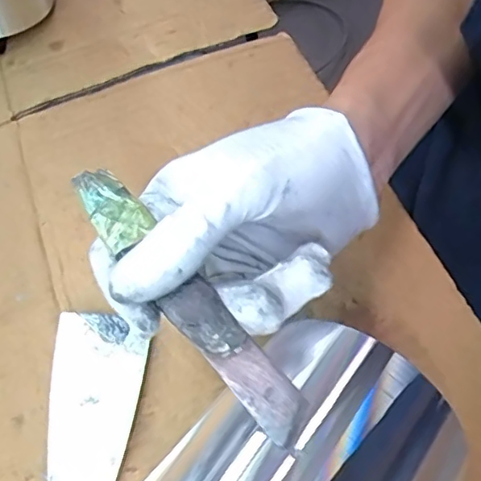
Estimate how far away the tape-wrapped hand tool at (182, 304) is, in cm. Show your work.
Opposite edges: (80, 173), (294, 430)
Actual size parallel to the image plane ~ 12.8 cm
Size in pixels = sqrt((294 - 80)**2 + (430 - 173)**2) = 334 px
Focal length ~ 550 px
Distance from the camera = focal length * actual size / size in pixels = 550 * 12.8 / 334 = 21.1 cm
